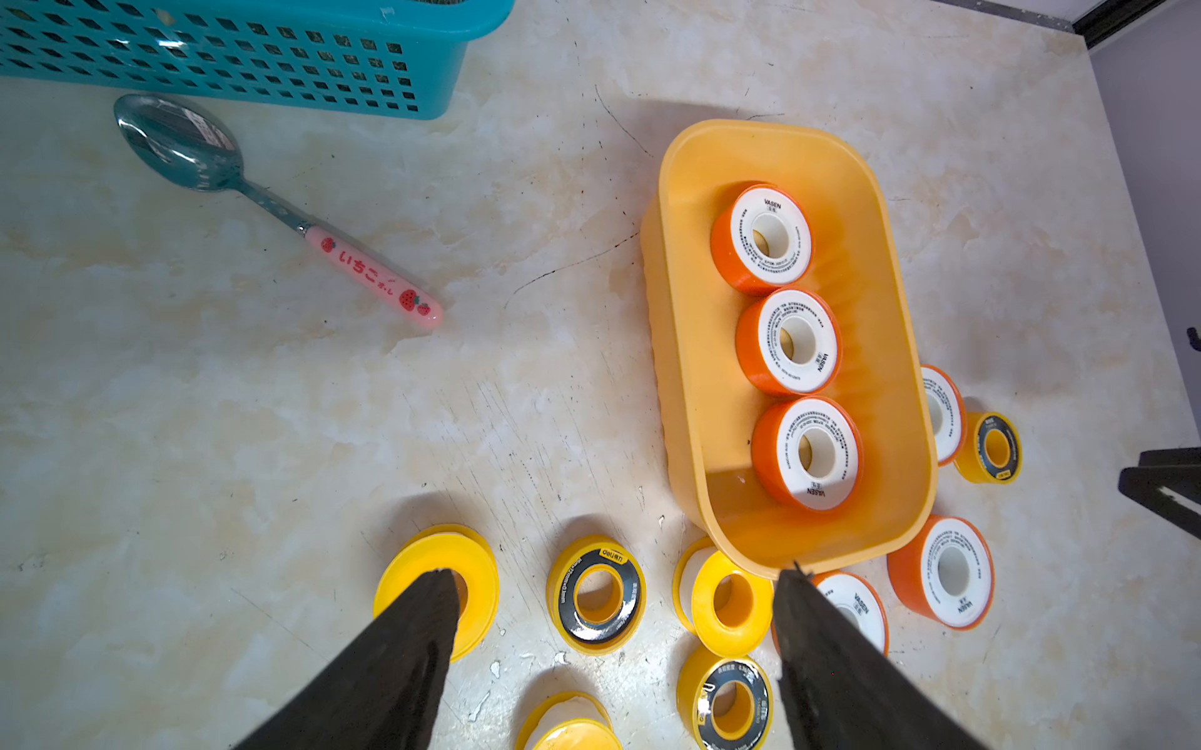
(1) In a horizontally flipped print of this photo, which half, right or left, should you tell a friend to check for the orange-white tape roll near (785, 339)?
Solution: left
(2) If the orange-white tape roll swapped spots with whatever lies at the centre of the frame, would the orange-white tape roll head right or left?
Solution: left
